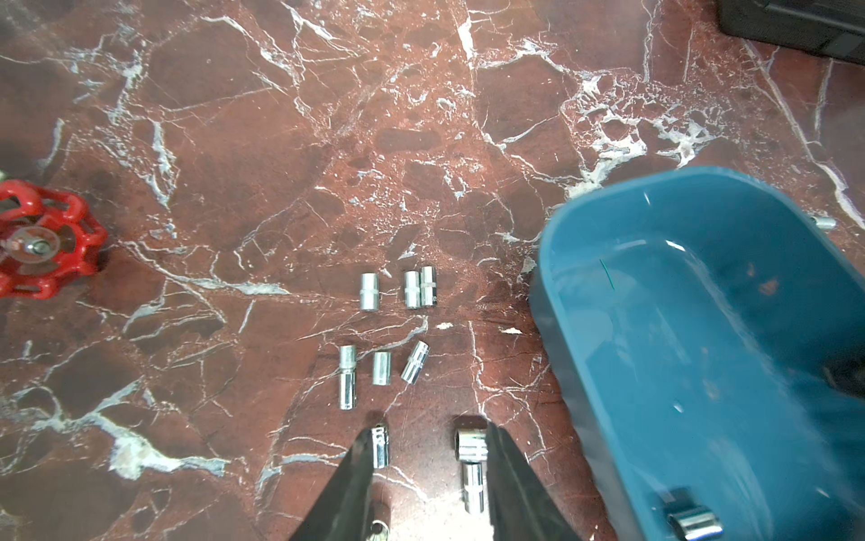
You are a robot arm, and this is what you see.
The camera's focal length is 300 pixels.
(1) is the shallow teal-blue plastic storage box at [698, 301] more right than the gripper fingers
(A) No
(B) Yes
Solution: (B) Yes
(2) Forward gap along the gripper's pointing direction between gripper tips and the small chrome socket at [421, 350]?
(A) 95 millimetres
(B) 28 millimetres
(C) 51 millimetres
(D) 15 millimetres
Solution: (A) 95 millimetres
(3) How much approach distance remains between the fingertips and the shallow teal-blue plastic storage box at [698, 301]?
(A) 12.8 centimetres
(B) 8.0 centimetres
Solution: (A) 12.8 centimetres
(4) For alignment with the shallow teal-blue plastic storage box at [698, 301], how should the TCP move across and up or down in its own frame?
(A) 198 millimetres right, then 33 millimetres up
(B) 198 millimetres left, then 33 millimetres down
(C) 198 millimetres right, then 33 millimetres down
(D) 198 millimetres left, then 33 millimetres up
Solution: (C) 198 millimetres right, then 33 millimetres down
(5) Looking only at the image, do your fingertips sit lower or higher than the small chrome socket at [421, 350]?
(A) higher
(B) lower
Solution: (B) lower
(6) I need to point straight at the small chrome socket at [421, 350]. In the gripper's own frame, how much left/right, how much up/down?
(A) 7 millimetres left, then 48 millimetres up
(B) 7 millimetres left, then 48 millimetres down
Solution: (B) 7 millimetres left, then 48 millimetres down
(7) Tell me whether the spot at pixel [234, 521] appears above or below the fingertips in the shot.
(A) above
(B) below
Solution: (B) below
